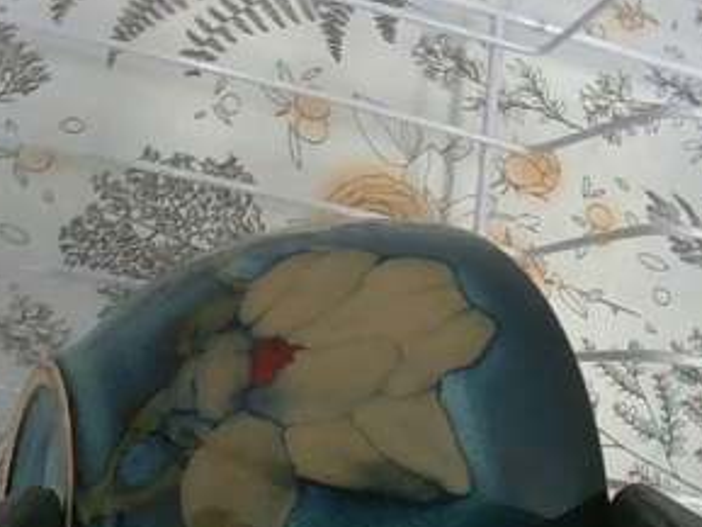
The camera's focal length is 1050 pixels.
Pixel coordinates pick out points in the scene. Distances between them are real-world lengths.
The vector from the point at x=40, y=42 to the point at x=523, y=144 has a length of 15 cm.
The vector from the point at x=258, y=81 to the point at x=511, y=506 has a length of 21 cm.
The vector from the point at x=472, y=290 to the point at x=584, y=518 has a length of 3 cm.
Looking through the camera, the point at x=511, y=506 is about 13 cm away.
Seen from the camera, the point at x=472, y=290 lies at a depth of 14 cm.
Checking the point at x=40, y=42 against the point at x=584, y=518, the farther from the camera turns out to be the point at x=40, y=42.
